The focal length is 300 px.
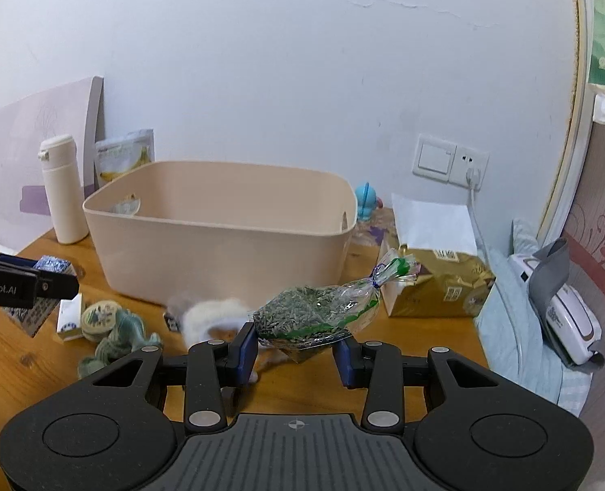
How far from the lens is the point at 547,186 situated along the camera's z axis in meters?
0.564

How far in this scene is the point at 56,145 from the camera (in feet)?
1.061

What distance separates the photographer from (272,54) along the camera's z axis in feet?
1.764

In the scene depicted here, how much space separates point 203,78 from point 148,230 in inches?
19.41

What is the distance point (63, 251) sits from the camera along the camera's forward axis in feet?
1.256

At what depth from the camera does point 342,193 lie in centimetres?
39.1

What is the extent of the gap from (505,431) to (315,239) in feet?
0.679

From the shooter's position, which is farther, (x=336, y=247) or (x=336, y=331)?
(x=336, y=247)

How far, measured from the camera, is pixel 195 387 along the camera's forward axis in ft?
0.221

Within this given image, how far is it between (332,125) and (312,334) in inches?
22.12

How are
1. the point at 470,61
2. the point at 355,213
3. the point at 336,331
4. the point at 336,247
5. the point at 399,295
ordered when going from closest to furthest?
the point at 336,331 → the point at 336,247 → the point at 355,213 → the point at 399,295 → the point at 470,61

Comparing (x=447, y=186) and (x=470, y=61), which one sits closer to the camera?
(x=470, y=61)

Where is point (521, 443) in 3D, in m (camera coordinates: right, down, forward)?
(0.045, 0.039, 0.039)

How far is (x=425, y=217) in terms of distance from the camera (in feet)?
1.253

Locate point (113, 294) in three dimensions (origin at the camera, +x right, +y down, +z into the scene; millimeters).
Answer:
(-232, 57, 318)

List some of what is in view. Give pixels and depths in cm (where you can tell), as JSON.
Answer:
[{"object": "round tin", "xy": [98, 318], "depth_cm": 25.4}, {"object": "small white box", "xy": [69, 316], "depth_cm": 25.3}, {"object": "green scrunchie", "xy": [120, 336]}, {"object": "wooden table", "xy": [11, 353]}, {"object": "bin", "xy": [218, 251], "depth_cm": 25.3}, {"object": "gold box", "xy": [441, 284], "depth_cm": 31.4}]

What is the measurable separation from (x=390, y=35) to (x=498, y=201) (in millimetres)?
444

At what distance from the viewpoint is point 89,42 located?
0.525m
